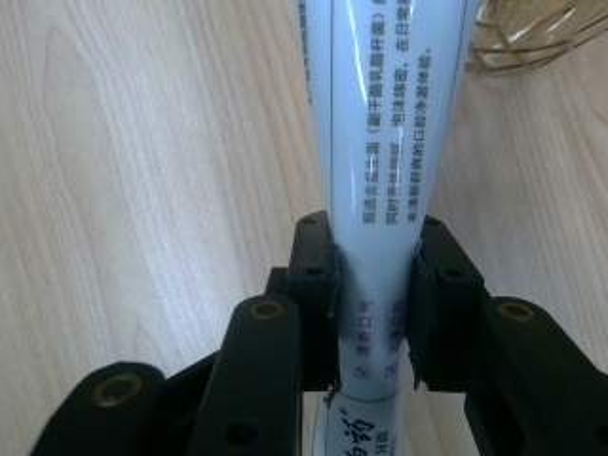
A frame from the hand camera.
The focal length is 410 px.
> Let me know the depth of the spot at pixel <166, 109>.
17.3 cm.
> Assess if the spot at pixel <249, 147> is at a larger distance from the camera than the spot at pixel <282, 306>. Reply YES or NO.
YES.
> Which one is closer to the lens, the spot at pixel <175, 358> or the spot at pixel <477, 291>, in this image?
The spot at pixel <477, 291>.
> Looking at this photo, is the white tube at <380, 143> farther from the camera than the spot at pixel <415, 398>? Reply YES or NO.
NO.
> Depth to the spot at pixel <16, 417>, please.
17.8 cm.
